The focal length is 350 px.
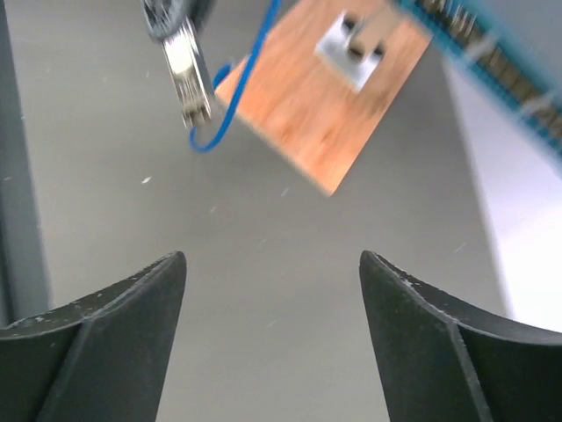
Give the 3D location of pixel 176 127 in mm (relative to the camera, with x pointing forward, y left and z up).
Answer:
(447, 135, 113)

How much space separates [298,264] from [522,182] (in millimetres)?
412

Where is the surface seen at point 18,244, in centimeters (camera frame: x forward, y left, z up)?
(36.6, 28.3, -3.3)

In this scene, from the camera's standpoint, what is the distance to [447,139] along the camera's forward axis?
62.9 cm

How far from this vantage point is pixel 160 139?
43.6cm

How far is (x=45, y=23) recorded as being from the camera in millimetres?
407

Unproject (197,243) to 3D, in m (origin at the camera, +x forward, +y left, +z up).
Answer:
(0.434, 0.106, -0.038)

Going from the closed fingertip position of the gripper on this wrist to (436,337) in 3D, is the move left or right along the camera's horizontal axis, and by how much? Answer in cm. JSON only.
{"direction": "right", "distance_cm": 4.0}

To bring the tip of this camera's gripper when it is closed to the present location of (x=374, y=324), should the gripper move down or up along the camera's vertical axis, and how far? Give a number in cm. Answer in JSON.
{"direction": "down", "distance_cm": 2.0}

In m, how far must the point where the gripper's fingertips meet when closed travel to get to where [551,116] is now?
0.269

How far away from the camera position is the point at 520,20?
0.808ft

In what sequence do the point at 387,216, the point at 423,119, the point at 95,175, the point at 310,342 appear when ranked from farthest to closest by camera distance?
the point at 423,119 > the point at 387,216 > the point at 310,342 > the point at 95,175

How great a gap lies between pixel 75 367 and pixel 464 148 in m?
0.709

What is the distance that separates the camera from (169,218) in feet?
1.398

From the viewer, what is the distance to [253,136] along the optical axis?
19.06 inches

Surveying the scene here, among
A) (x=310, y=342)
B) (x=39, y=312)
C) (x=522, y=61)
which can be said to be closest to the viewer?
(x=522, y=61)

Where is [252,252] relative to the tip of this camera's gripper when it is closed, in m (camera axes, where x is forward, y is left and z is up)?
(0.310, 0.034, -0.031)

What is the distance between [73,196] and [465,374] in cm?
42.8

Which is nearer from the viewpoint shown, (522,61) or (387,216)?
(522,61)

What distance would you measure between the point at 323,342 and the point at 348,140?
11.88 inches

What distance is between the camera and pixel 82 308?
0.086m

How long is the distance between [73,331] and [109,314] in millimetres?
13

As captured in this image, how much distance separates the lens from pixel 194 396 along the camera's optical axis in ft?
1.334

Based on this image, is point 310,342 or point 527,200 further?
point 527,200

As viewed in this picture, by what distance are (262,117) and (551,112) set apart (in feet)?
1.073

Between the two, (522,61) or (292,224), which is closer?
(522,61)

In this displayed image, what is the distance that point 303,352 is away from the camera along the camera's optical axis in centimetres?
46.5
